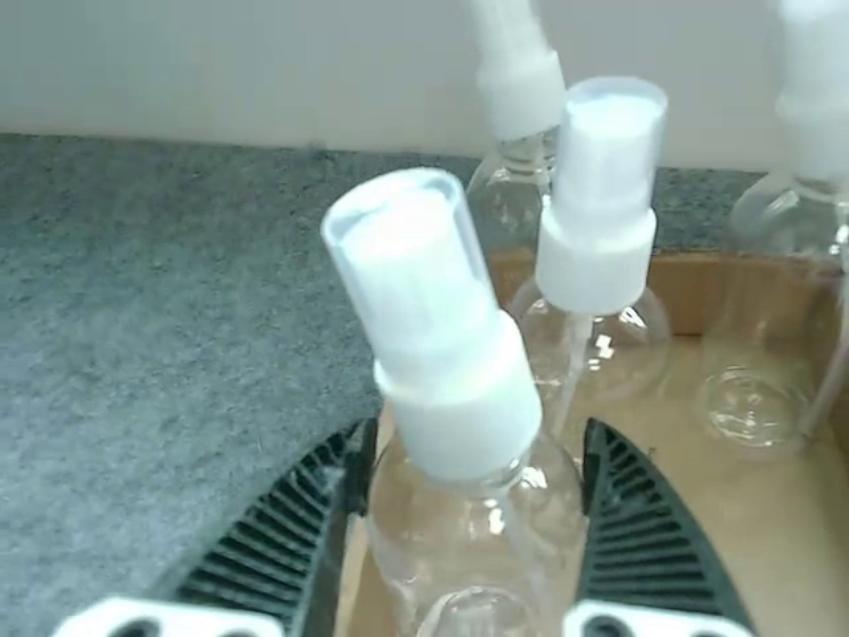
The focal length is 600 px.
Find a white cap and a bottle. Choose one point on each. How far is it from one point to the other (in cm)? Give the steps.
White cap: at (600, 222), depth ~ 10.9 cm
Bottle: at (590, 319), depth ~ 12.5 cm
Difference across the image ~ 1.8 cm
Depth difference = 12.5 - 10.9 = 1.6 cm
Distance = sqrt(difference across the image**2 + depth difference**2) = sqrt(1.8**2 + 1.6**2) = 2.4 cm
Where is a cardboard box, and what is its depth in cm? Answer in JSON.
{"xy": [774, 516], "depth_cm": 19.0}
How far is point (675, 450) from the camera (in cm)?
21.0
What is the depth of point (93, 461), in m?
0.24
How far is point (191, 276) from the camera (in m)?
0.31
